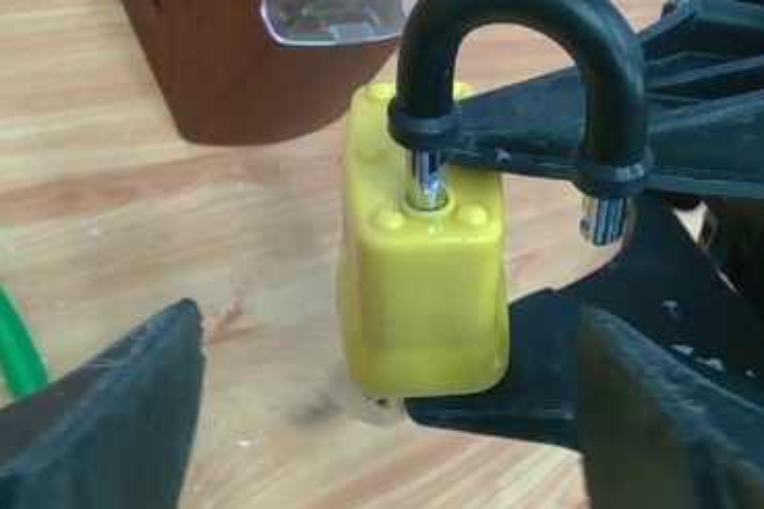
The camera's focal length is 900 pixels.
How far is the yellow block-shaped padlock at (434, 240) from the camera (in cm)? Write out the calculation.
Physical span: about 2.5 cm
Opposite edges: (342, 240), (502, 240)
Apparent span = 502 - 342 = 160 px
Distance = focal length * physical span / apparent span = 900 * 2.5 / 160 = 14.1 cm
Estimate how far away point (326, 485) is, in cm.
33.7
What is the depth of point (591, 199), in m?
0.122
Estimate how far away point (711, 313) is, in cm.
19.0
